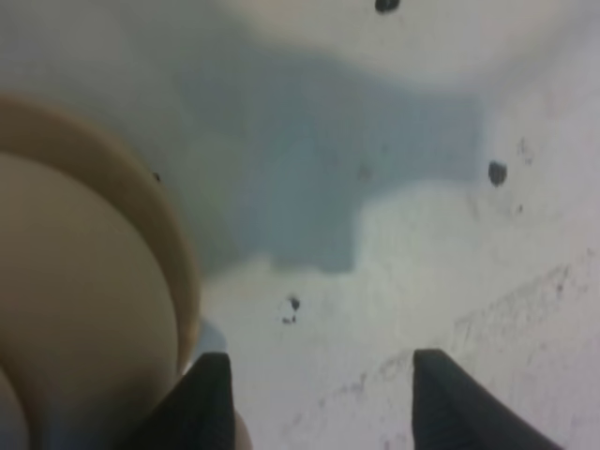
the surface at (529, 67) to the surface at (453, 349) dist:
8.6 centimetres.
nearer item, the surface at (502, 33) vs the surface at (453, 349):
The surface at (502, 33).
the surface at (529, 67) depth estimate:
15.6 centimetres.
estimated 3D distance, the surface at (502, 33) to the surface at (485, 43):
0.5 centimetres.
